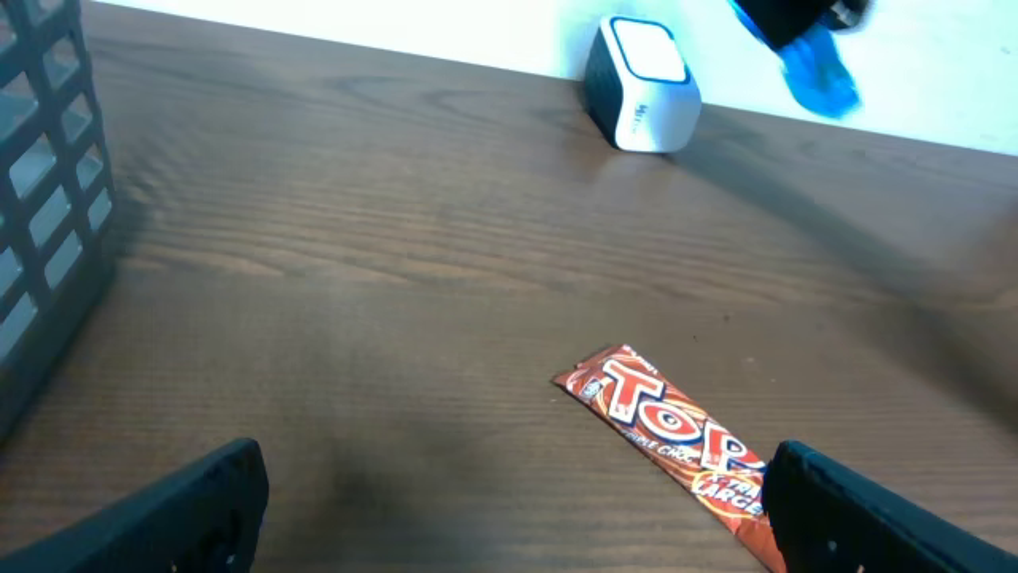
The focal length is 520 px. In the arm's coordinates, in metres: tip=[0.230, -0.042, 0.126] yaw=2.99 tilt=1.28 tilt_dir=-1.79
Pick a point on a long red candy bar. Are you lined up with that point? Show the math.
Long red candy bar: pixel (613, 382)
Spot straight below the gripper: below the image
Error right in the image ≈ 0.086 m
Error up in the image ≈ 0.124 m
Image right, in the arm's axes = (cos(yaw), sin(yaw)) = (cos(2.99), sin(2.99)) = (-0.989, 0.151)
Image up, in the arm's axes = (-sin(yaw), cos(yaw)) = (-0.151, -0.989)
Move = error right × image right + error up × image up = 0.086 × (-0.989, 0.151) + 0.124 × (-0.151, -0.989) = (-0.104, -0.110) m
Target = tip + move = (0.230, -0.042) + (-0.104, -0.110) = (0.126, -0.152) m
Distance to move = √((-0.104)² + (-0.110)²) = 0.151 m
Lined up (within 0.02 m)? 0.151 ≥ 0.02, so no
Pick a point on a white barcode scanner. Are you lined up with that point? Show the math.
White barcode scanner: pixel (641, 89)
Spot straight below the gripper: below the image
Error right in the image ≈ 0.133 m
Error up in the image ≈ 0.414 m
Image right, in the arm's axes = (cos(yaw), sin(yaw)) = (cos(2.99), sin(2.99)) = (-0.989, 0.151)
Image up, in the arm's axes = (-sin(yaw), cos(yaw)) = (-0.151, -0.989)
Move = error right × image right + error up × image up = 0.133 × (-0.989, 0.151) + 0.414 × (-0.151, -0.989) = (-0.194, -0.389) m
Target = tip + move = (0.230, -0.042) + (-0.194, -0.389) = (0.036, -0.431) m
Distance to move = √((-0.194)² + (-0.389)²) = 0.435 m
Lined up (within 0.02 m)? 0.435 ≥ 0.02, so no
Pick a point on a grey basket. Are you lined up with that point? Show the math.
Grey basket: pixel (54, 158)
Spot straight below the gripper: below the image
Error right in the image ≈ -0.167 m
Error up in the image ≈ 0.126 m
Image right, in the arm's axes = (cos(yaw), sin(yaw)) = (cos(2.99), sin(2.99)) = (-0.989, 0.151)
Image up, in the arm's axes = (-sin(yaw), cos(yaw)) = (-0.151, -0.989)
Move = error right × image right + error up × image up = -0.167 × (-0.989, 0.151) + 0.126 × (-0.151, -0.989) = (0.146, -0.150) m
Target = tip + move = (0.230, -0.042) + (0.146, -0.150) = (0.376, -0.192) m
Distance to move = √(0.146² + (-0.150)²) = 0.209 m
Lined up (within 0.02 m)? 0.209 ≥ 0.02, so no
